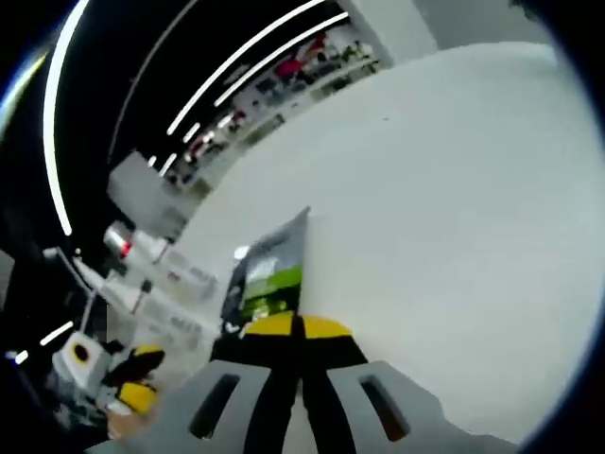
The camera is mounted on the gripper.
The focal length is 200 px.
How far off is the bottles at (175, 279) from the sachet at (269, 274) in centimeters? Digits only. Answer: 13.4
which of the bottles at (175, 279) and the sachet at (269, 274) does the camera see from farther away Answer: bottles
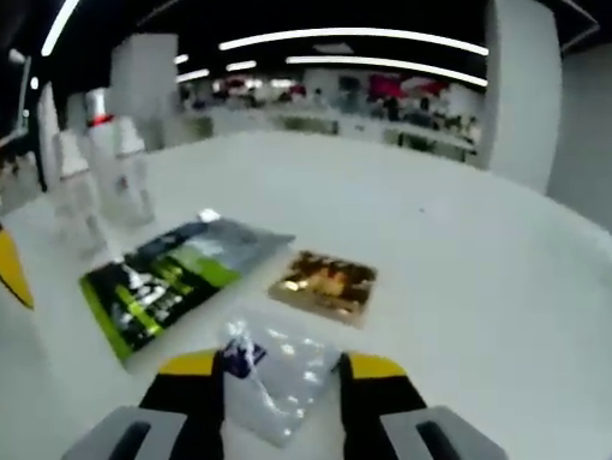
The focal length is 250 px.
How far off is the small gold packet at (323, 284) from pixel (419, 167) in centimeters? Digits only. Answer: 48.5
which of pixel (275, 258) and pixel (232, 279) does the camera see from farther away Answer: pixel (275, 258)
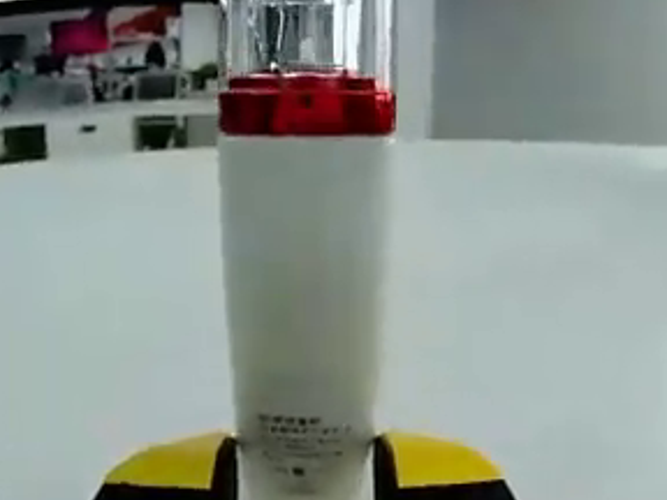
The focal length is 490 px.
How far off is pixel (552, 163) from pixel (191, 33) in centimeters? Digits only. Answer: 472.2
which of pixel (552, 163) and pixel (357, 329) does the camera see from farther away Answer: pixel (552, 163)
